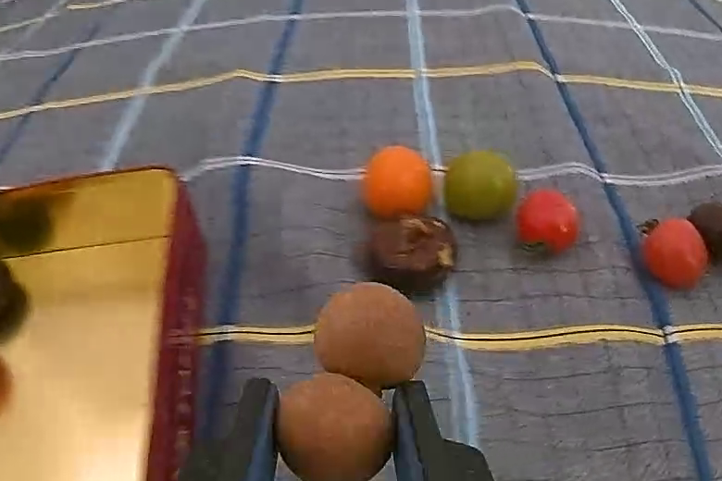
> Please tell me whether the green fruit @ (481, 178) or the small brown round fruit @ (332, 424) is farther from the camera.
The green fruit.
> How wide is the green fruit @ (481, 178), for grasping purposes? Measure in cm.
3.5 cm.
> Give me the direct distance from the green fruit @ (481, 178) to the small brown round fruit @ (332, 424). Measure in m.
0.190 m.
